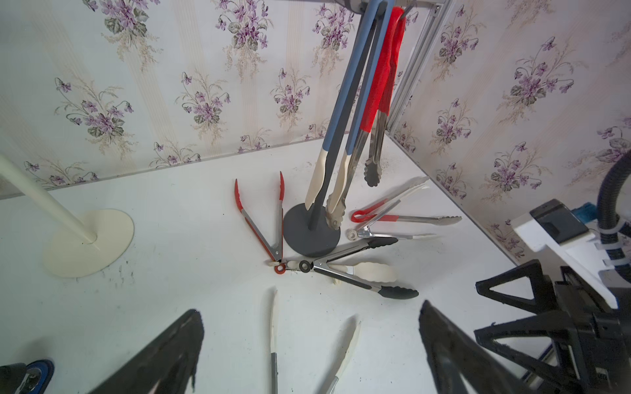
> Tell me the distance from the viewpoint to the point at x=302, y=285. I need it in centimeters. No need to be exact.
45 cm
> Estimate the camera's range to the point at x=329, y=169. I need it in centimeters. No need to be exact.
38 cm
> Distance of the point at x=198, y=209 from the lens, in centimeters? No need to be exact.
51 cm
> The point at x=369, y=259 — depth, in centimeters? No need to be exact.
50 cm
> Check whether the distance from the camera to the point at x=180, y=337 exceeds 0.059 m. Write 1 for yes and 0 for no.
1
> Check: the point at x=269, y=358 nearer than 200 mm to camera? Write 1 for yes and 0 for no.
0
